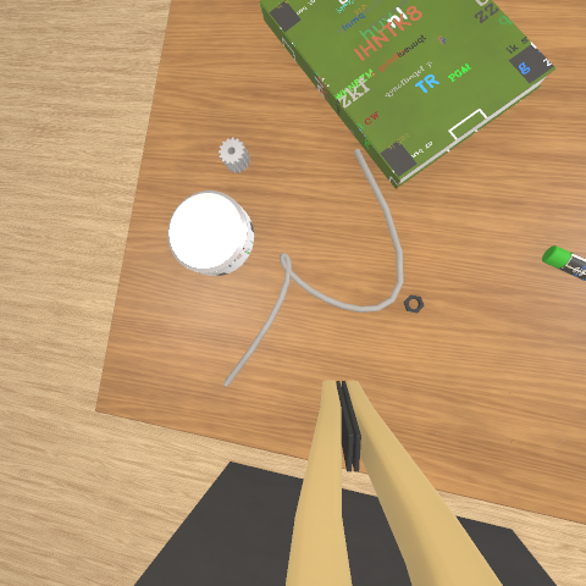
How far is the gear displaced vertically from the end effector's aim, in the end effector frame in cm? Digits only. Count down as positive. -14.4
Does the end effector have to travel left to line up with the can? Yes
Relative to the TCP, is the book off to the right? Yes
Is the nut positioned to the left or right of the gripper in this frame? right
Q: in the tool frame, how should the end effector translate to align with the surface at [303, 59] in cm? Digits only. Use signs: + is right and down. [-1.5, -24.2]
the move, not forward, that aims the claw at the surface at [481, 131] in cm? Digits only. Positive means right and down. [+16.5, -16.5]
